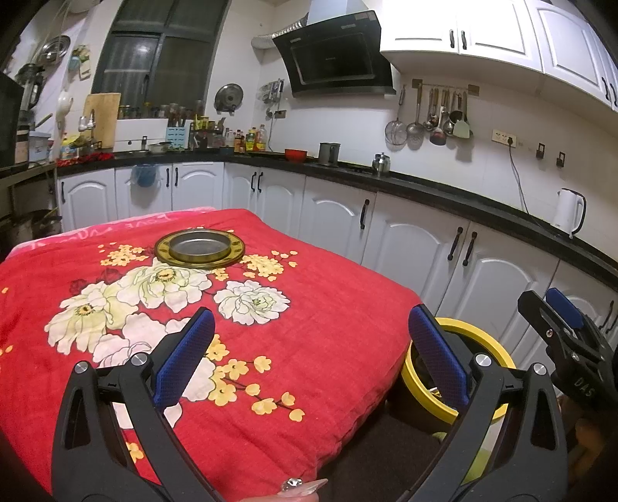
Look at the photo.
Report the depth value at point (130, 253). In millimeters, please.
377
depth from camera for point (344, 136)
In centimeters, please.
156.3
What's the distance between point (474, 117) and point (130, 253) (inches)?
62.9
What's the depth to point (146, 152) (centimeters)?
145.5
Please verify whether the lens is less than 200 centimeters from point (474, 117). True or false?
true
